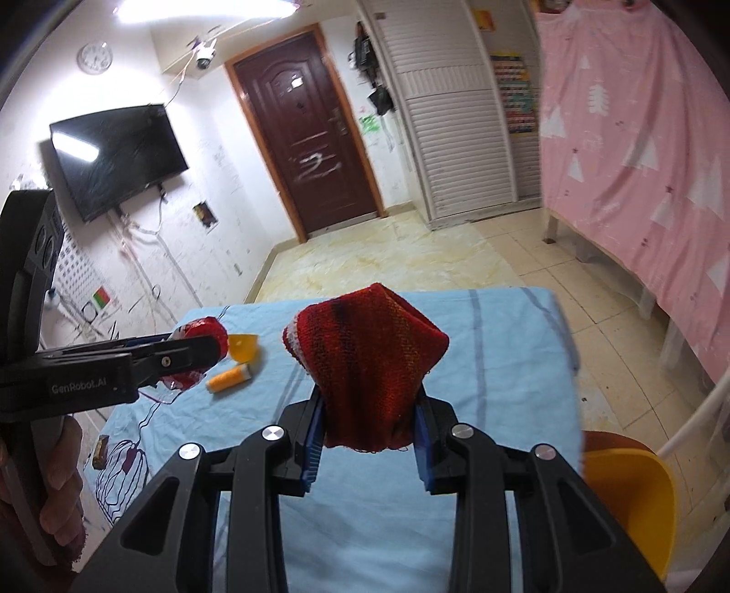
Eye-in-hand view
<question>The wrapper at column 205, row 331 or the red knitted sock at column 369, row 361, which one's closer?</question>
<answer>the red knitted sock</answer>
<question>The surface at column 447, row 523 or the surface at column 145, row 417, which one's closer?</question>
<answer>the surface at column 447, row 523</answer>
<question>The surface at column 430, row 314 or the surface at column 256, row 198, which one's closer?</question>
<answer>the surface at column 430, row 314</answer>
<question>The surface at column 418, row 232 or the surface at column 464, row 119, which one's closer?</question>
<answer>the surface at column 464, row 119</answer>
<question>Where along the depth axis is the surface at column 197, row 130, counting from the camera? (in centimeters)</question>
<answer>roughly 156.9 cm</answer>
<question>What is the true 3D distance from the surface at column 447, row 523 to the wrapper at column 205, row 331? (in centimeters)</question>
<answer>roughly 18.6 cm</answer>
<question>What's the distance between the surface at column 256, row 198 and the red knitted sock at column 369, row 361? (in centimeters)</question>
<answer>roughly 275.9 cm</answer>
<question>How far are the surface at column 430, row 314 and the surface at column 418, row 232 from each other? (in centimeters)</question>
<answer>roughly 200.6 cm</answer>
